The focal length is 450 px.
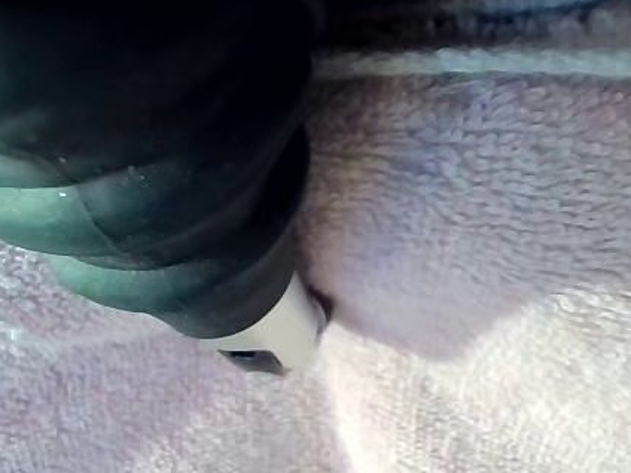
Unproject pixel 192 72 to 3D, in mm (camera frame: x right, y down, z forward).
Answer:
(-17, -22, 60)

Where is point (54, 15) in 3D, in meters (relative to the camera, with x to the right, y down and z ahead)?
(-0.027, -0.022, 0.045)

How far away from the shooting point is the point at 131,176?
0.065 metres

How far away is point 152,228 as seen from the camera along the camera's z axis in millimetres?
66

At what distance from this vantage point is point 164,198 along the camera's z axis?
0.066m

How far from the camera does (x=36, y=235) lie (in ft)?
0.214

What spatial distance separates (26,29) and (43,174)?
2.1 cm

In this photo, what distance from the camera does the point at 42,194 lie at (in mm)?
63

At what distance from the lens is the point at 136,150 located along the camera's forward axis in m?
0.062

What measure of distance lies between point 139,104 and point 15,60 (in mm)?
15

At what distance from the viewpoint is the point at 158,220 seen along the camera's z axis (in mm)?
66

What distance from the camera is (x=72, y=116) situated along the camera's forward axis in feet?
0.170

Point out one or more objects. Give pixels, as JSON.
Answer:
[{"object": "terry", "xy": [554, 345]}]
